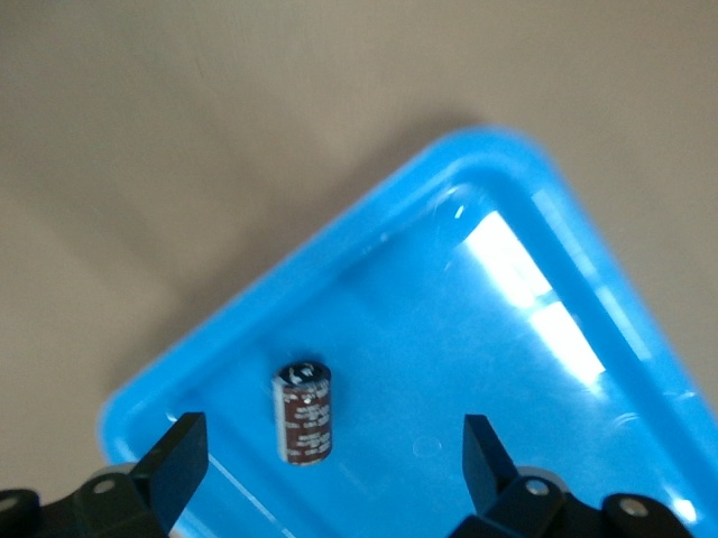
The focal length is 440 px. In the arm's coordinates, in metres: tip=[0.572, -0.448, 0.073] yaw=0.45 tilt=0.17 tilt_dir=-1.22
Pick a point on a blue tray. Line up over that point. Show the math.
Blue tray: pixel (470, 325)
Going straight down, the gripper lands at: (345, 357)
Offset right in the image ≈ 0.065 m
Offset up in the image ≈ 0.018 m
Image right, in the arm's axes = (cos(yaw), sin(yaw)) = (cos(0.45), sin(0.45)) = (0.900, 0.435)
Image up, in the arm's axes = (-sin(yaw), cos(yaw)) = (-0.435, 0.900)
Move = offset right × image right + offset up × image up = 0.065 × (0.900, 0.435) + 0.018 × (-0.435, 0.900) = (0.051, 0.044) m
New position = tip + move = (0.572, -0.448) + (0.051, 0.044) = (0.623, -0.404) m
Length of the move = √(0.051² + 0.044²) = 0.067 m
Lined up to begin with (within 0.02 m)? 0.067 ≥ 0.02, so no
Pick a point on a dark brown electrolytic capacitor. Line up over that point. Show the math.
Dark brown electrolytic capacitor: pixel (304, 411)
Going straight down, the gripper lands at: (345, 357)
Offset right in the image ≈ -0.019 m
Offset up in the image ≈ -0.017 m
Image right, in the arm's axes = (cos(yaw), sin(yaw)) = (cos(0.45), sin(0.45)) = (0.900, 0.435)
Image up, in the arm's axes = (-sin(yaw), cos(yaw)) = (-0.435, 0.900)
Move = offset right × image right + offset up × image up = -0.019 × (0.900, 0.435) + (-0.017) × (-0.435, 0.900) = (-0.010, -0.024) m
New position = tip + move = (0.572, -0.448) + (-0.010, -0.024) = (0.562, -0.472) m
Length of the move = √((-0.010)² + (-0.024)²) = 0.026 m
Lined up to begin with (within 0.02 m)? 0.026 ≥ 0.02, so no
